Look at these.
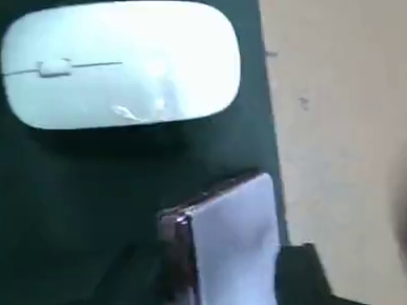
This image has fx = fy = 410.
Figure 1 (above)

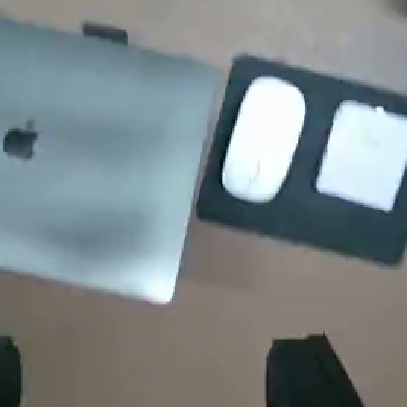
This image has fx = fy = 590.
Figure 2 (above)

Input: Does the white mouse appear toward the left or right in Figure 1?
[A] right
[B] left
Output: B
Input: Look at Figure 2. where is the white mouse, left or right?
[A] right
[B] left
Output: A
